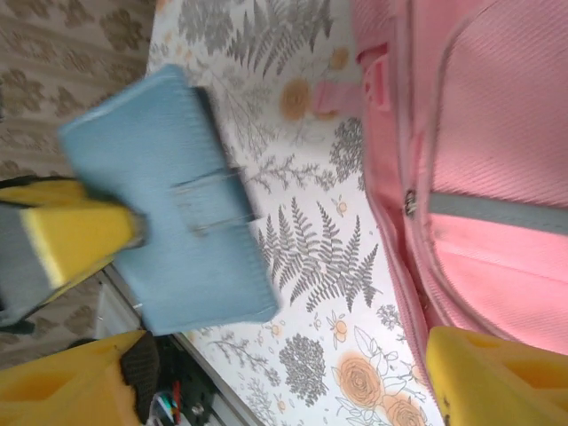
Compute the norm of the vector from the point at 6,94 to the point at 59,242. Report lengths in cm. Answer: about 53.9 centimeters
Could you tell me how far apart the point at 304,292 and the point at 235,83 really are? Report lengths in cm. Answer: about 24.5 centimeters
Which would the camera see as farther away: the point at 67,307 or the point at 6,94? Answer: the point at 67,307
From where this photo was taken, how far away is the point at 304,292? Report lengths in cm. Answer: about 31.7 centimeters
